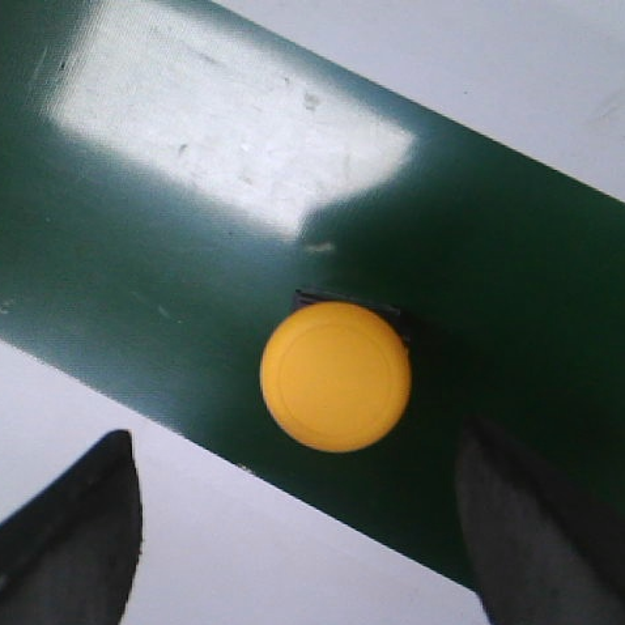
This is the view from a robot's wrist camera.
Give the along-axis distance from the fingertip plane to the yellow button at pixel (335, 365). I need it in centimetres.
The yellow button at pixel (335, 365) is 3.4 cm ahead.
